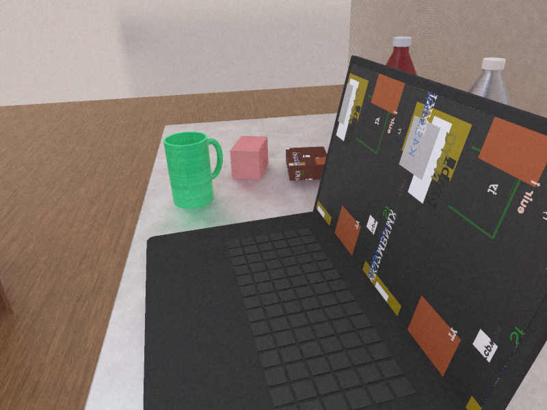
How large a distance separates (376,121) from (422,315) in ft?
0.67

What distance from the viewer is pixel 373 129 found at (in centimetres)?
44.8

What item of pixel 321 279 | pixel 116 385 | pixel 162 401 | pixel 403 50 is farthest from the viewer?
pixel 403 50

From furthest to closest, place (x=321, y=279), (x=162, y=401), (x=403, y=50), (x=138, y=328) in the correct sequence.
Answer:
(x=403, y=50)
(x=321, y=279)
(x=138, y=328)
(x=162, y=401)

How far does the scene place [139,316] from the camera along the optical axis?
43.0 centimetres

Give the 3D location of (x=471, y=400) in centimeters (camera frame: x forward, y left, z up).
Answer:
(30.1, -14.4, -14.2)

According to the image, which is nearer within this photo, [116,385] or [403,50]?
[116,385]

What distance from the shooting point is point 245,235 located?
1.777 ft

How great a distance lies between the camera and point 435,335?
13.40 inches

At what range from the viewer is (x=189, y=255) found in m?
0.50

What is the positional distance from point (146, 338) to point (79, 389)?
1.12 meters

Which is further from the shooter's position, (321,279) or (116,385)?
(321,279)

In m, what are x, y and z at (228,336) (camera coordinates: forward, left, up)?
(0.386, 0.042, -0.123)

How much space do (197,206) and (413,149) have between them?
361mm

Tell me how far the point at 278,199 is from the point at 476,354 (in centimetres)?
40.0

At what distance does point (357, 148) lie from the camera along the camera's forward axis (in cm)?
47.8

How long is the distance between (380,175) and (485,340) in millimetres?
191

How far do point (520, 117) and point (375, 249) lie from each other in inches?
7.86

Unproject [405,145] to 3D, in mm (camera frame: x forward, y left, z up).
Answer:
(391, -126, 57)

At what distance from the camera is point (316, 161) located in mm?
716

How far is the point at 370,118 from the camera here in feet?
1.50

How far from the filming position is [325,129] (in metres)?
0.96

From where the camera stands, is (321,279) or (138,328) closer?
(138,328)
